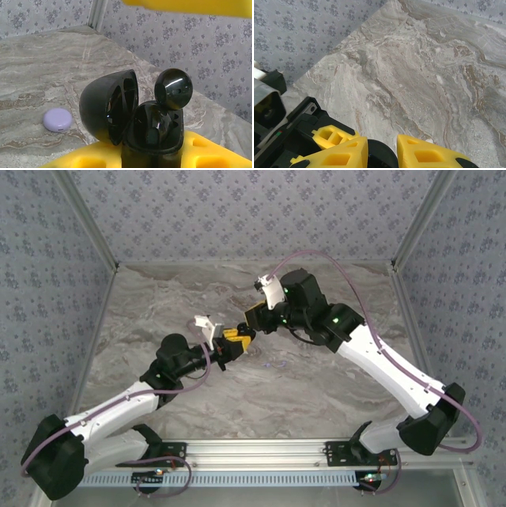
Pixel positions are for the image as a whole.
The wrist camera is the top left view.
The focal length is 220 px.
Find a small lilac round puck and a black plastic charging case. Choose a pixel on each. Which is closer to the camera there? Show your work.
Small lilac round puck: pixel (58, 119), depth ≈ 39.2 cm
Black plastic charging case: pixel (153, 145), depth ≈ 6.7 cm
Comparison: 6.7 < 39.2
Answer: black plastic charging case
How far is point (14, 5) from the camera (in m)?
0.588
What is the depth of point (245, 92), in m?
0.699
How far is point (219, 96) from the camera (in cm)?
74.5
